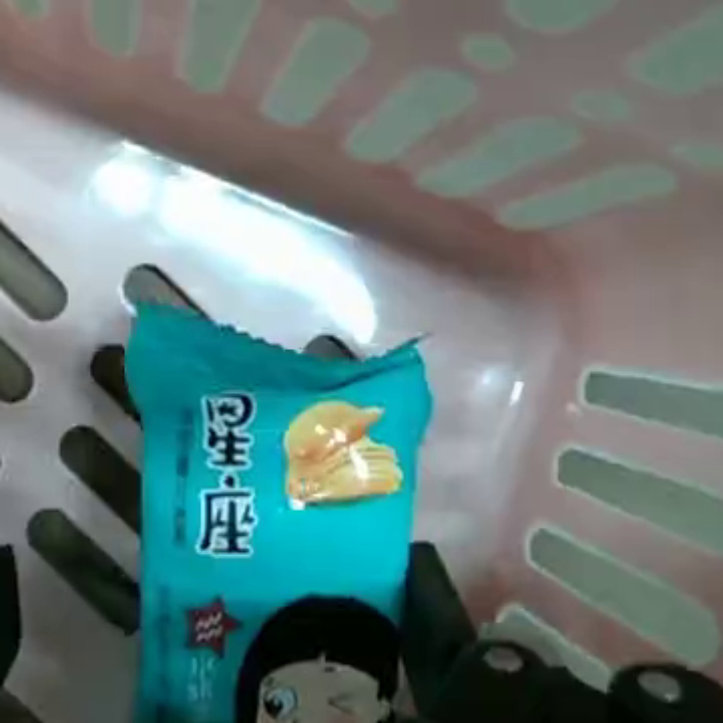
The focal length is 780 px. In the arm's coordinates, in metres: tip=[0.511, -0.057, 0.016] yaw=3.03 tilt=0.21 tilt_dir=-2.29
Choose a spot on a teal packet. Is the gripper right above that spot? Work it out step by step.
Teal packet: pixel (276, 547)
Where the gripper would land: (213, 560)
Offset right in the image ≈ 0.008 m
Offset up in the image ≈ 0.013 m
Image right, in the arm's axes = (cos(yaw), sin(yaw)) = (cos(3.03), sin(3.03)) = (-0.994, 0.111)
Image up, in the arm's axes = (-sin(yaw), cos(yaw)) = (-0.111, -0.994)
Move = offset right × image right + offset up × image up = 0.008 × (-0.994, 0.111) + 0.013 × (-0.111, -0.994) = (-0.009, -0.012) m
Target = tip + move = (0.511, -0.057) + (-0.009, -0.012) = (0.502, -0.069) m
Distance to move = √((-0.009)² + (-0.012)²) = 0.015 m
Lined up (within 0.02 m)? 0.015 < 0.02, so yes
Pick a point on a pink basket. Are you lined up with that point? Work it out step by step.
Pink basket: pixel (657, 264)
Where the gripper would land: (213, 560)
Offset right in the image ≈ 0.072 m
Offset up in the image ≈ 0.056 m
Image right, in the arm's axes = (cos(yaw), sin(yaw)) = (cos(3.03), sin(3.03)) = (-0.994, 0.111)
Image up, in the arm's axes = (-sin(yaw), cos(yaw)) = (-0.111, -0.994)
Move = offset right × image right + offset up × image up = 0.072 × (-0.994, 0.111) + 0.056 × (-0.111, -0.994) = (-0.078, -0.048) m
Target = tip + move = (0.511, -0.057) + (-0.078, -0.048) = (0.433, -0.105) m
Distance to move = √((-0.078)² + (-0.048)²) = 0.092 m
Lined up (within 0.02 m)? 0.092 ≥ 0.02, so no
